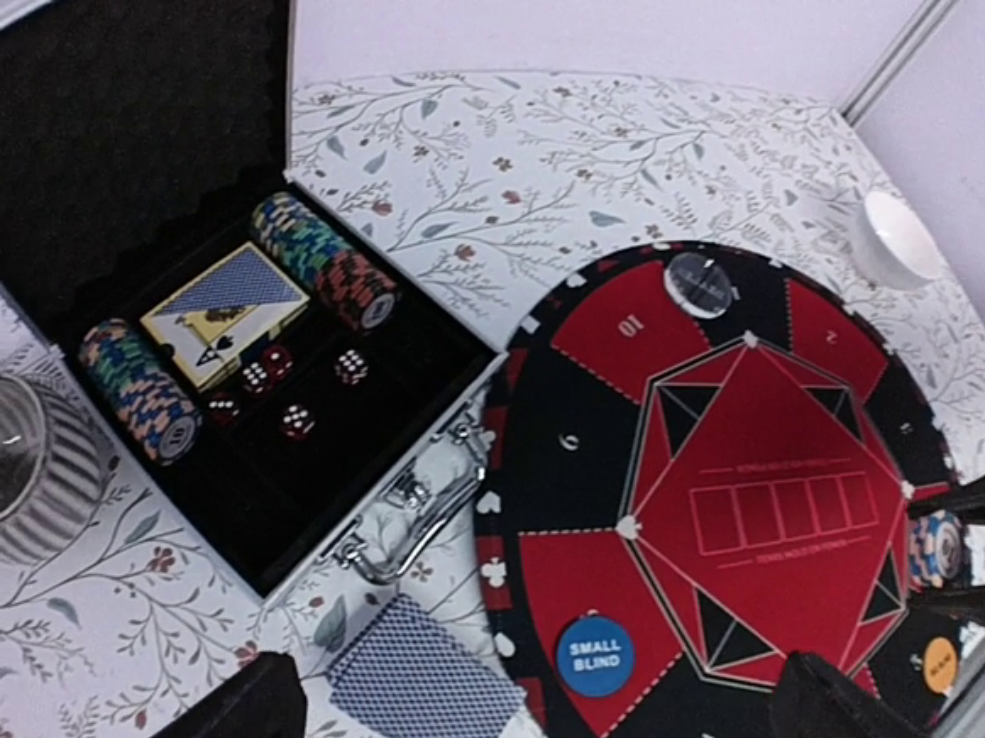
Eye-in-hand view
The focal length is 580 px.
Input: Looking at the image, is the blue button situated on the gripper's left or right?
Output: Right.
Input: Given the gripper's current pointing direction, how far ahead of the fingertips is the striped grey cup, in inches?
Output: 4.5 inches.
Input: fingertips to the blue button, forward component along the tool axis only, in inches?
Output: 6.2 inches.
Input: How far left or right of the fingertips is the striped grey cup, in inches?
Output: 9.3 inches left.
